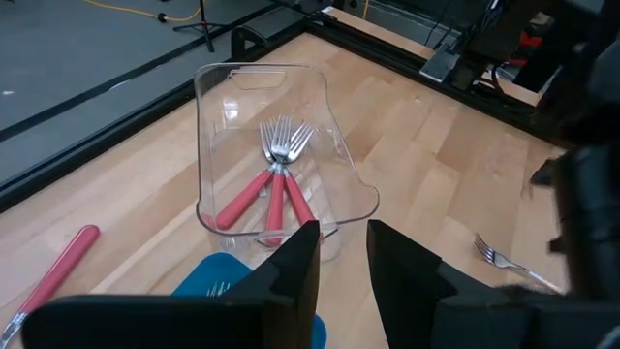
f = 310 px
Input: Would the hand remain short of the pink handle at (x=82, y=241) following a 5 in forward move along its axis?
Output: yes
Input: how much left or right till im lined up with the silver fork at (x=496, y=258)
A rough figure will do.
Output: 9 in to the right
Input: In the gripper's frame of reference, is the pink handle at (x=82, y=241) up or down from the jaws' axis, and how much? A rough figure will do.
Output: 5 in down
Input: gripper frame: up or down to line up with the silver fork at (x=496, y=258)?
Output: down
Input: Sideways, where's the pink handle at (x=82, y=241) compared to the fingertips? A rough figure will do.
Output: 10 in to the left
